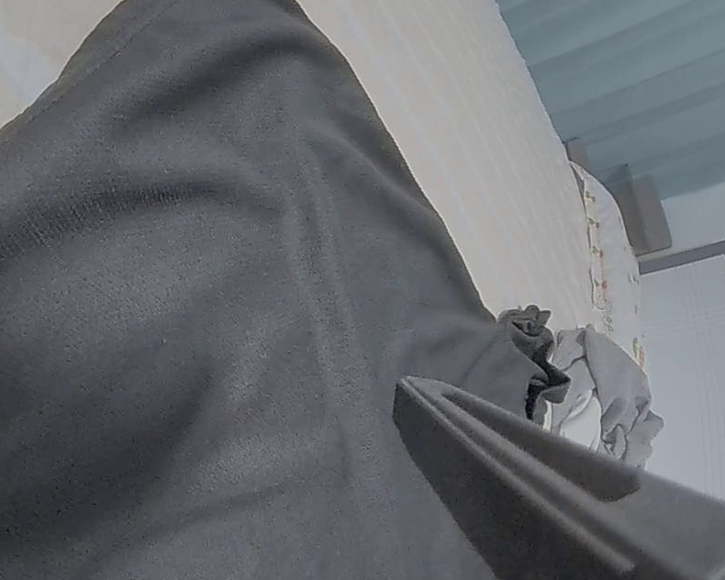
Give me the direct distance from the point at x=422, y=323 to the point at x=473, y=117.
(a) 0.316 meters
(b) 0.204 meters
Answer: (a)
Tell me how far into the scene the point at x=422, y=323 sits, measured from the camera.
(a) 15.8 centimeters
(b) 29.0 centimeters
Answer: (b)
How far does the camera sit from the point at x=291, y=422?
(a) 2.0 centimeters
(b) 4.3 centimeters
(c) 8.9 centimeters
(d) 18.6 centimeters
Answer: (d)
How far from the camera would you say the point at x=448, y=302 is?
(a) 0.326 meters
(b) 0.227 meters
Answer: (a)
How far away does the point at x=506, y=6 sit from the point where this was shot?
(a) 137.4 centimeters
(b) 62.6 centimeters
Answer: (a)
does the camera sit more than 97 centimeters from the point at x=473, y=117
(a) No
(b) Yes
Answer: (a)
